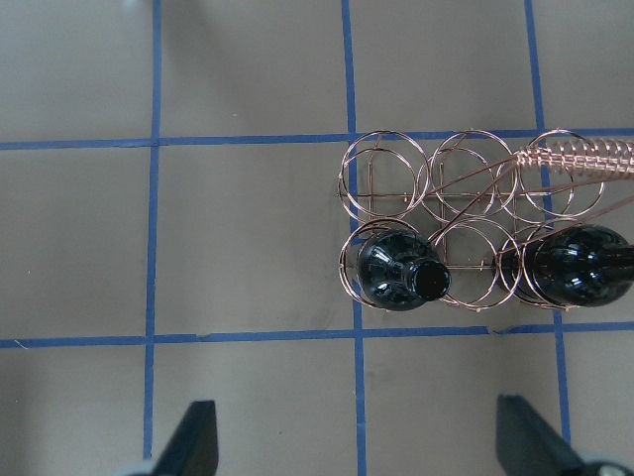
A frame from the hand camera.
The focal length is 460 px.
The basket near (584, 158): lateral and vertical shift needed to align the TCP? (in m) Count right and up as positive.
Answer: +0.125, +0.090
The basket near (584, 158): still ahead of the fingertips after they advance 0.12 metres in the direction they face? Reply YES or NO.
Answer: NO
